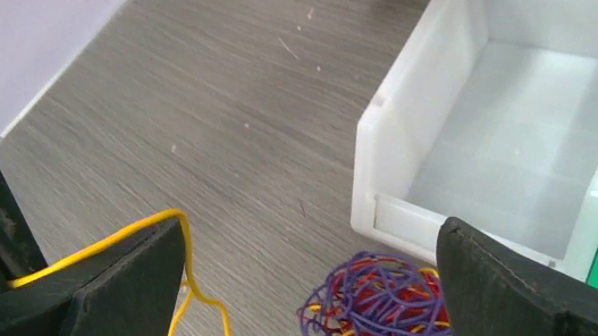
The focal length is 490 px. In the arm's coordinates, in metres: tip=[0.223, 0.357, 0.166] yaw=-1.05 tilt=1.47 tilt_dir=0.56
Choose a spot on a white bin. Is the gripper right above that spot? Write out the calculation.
White bin: at (502, 122)
Going straight down, the gripper lands at: (397, 327)
Error right in the picture ~ 0.073 m
Error up in the picture ~ 0.129 m
Picture right, in the arm's axes = (cos(yaw), sin(yaw)) = (cos(-1.05), sin(-1.05)) = (0.498, -0.867)
Picture up, in the arm's axes = (-sin(yaw), cos(yaw)) = (0.867, 0.498)
Move = error right * picture right + error up * picture up = 0.073 * (0.498, -0.867) + 0.129 * (0.867, 0.498) = (0.148, 0.001) m
Goal = tip + move = (0.223, 0.357) + (0.148, 0.001) = (0.371, 0.358) m
Length of the move = sqrt(0.148**2 + 0.001**2) = 0.148 m
Lined up (within 0.02 m)? 0.148 >= 0.02, so no
